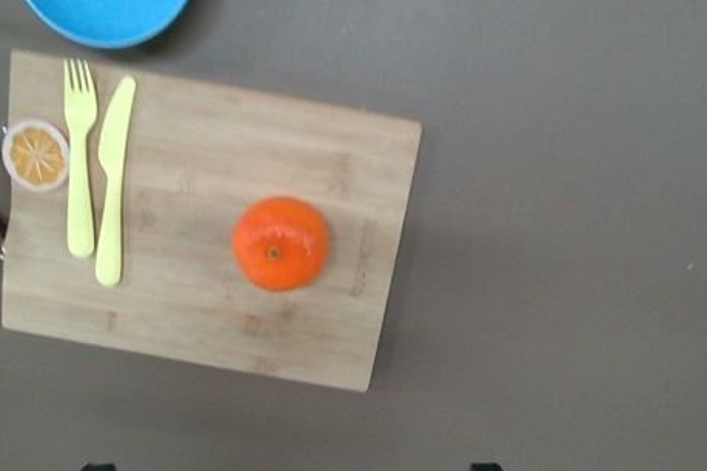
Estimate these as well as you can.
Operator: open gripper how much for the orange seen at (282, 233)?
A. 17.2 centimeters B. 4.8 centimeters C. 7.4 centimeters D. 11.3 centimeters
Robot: C.
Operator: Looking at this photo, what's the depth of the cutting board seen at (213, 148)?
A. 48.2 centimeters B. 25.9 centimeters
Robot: A.
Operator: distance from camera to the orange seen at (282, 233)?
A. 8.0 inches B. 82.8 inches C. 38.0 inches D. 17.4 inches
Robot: D.
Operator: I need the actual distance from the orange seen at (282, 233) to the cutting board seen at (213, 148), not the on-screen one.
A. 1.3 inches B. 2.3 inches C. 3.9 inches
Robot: C.
